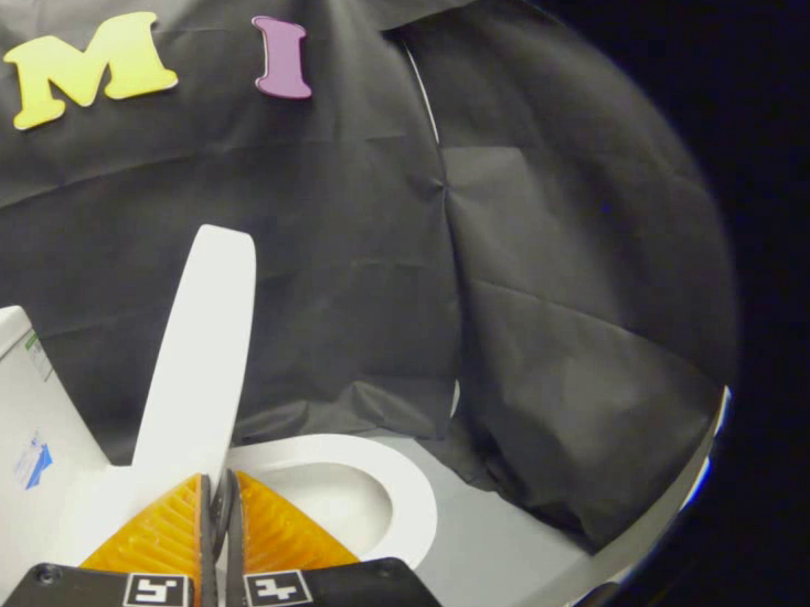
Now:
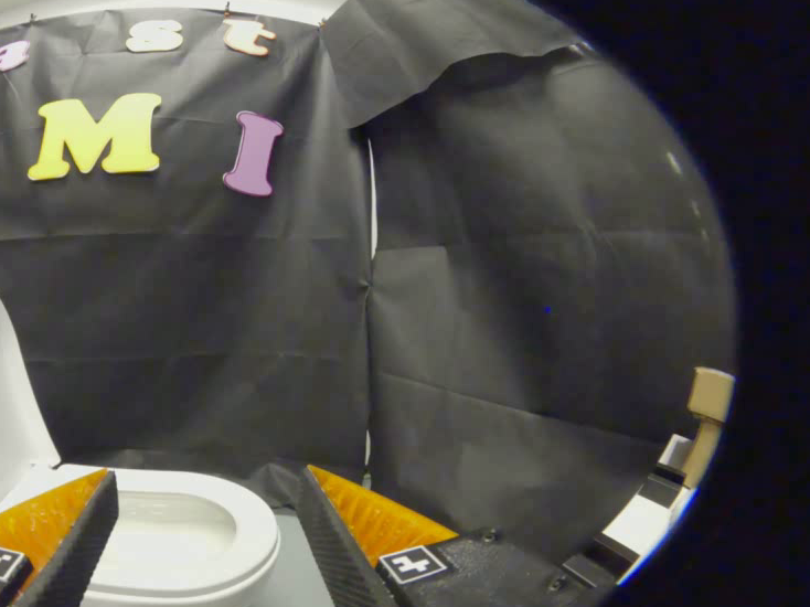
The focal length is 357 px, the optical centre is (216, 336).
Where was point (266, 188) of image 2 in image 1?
[305, 90]
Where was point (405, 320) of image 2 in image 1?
[485, 225]
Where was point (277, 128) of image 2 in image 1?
[299, 31]
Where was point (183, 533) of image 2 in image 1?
[330, 497]
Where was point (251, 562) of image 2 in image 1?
[432, 530]
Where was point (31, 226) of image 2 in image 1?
[38, 181]
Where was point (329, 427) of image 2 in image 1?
[420, 340]
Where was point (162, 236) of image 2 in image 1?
[201, 156]
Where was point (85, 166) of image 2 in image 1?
[84, 98]
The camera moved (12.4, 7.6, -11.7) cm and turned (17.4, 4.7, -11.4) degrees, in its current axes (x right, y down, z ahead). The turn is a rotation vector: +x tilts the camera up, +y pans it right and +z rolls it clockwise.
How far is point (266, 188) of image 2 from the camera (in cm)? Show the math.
In image 1: (305, 90)
Lens distortion: too large to triangulate
Depth ≈ 96.2 cm
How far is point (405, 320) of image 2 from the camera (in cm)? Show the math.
In image 1: (485, 225)
Lens distortion: too large to triangulate
Depth ≈ 83.8 cm
